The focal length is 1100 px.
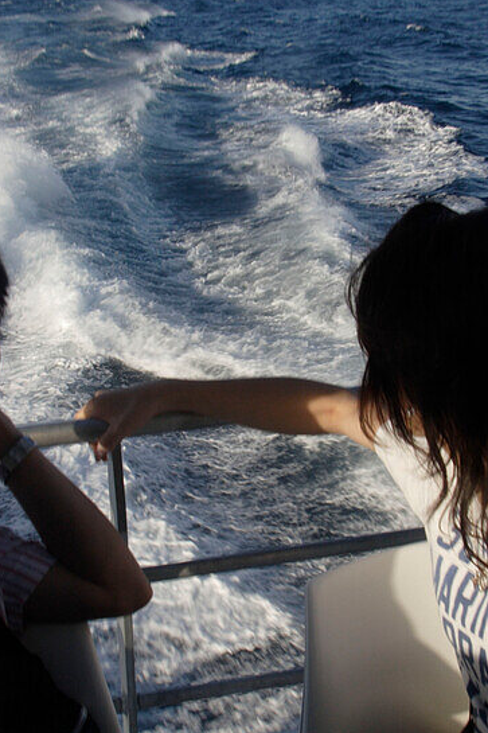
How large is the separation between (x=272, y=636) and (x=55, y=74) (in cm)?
1469

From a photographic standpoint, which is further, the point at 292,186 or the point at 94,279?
the point at 292,186

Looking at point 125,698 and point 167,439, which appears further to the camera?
point 167,439

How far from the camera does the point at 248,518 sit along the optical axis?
4.97 metres

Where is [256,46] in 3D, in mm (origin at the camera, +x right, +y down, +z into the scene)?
(267, -7071, 24262)

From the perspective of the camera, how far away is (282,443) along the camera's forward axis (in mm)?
5542

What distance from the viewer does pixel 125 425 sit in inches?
61.6

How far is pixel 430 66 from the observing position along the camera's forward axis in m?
22.3

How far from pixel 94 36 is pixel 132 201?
1248 cm

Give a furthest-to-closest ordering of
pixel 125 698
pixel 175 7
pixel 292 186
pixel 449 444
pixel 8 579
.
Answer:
pixel 175 7 → pixel 292 186 → pixel 125 698 → pixel 8 579 → pixel 449 444

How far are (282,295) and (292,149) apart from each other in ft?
16.2

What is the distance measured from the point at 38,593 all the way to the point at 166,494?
3742mm

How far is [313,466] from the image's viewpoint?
17.5 feet

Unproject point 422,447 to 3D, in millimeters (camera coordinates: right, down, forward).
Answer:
(208, 94, 1281)

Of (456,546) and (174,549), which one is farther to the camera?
(174,549)

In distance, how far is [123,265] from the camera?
9.18 m

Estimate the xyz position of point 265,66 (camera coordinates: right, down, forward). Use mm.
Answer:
(403, -5617, 20572)

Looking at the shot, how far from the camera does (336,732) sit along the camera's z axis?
4.68 ft

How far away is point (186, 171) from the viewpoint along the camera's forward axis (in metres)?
12.2

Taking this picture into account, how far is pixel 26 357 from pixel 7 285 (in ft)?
19.9

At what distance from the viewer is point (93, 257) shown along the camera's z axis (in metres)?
9.23

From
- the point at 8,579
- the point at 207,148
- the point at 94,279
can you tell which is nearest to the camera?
the point at 8,579

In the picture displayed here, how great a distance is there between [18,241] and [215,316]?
7.91 ft
